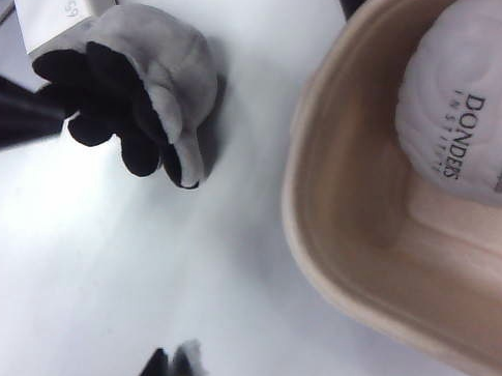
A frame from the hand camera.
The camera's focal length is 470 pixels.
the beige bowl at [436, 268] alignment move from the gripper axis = 90mm right, 41mm down
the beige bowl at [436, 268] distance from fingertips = 120mm
